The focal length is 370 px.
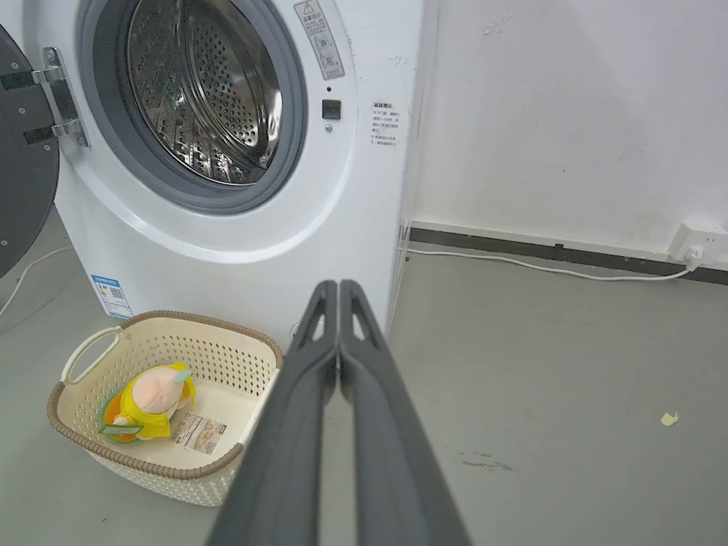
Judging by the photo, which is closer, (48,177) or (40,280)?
(48,177)

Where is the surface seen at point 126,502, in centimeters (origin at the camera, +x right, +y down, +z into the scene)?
(-34.7, 33.7, 50.6)

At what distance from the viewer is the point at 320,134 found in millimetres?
459

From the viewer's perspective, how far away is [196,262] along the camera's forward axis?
604mm

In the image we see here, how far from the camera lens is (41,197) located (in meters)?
0.503

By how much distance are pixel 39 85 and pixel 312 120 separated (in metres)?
0.390

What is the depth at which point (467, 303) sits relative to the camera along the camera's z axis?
90.9cm

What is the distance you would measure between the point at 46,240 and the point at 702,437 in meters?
1.660

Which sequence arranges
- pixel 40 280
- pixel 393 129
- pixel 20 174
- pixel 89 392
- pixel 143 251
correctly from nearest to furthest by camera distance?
pixel 393 129, pixel 20 174, pixel 89 392, pixel 143 251, pixel 40 280

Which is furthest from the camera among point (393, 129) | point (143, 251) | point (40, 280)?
point (40, 280)

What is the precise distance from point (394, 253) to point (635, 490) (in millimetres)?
511

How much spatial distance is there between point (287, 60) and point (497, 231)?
782mm

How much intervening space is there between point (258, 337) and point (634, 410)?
26.40 inches

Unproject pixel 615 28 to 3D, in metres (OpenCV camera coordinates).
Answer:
(0.493, -0.480, 0.745)

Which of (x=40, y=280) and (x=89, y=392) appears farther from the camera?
(x=40, y=280)

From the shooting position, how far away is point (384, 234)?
50.0 cm

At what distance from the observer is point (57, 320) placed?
790 millimetres

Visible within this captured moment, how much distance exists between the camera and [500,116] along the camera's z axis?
882mm

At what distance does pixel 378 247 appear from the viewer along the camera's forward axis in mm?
513

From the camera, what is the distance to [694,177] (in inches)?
34.31

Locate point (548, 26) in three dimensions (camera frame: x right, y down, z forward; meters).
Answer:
(0.372, -0.499, 0.764)

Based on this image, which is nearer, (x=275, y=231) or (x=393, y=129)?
(x=393, y=129)

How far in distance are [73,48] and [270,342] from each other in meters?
0.497
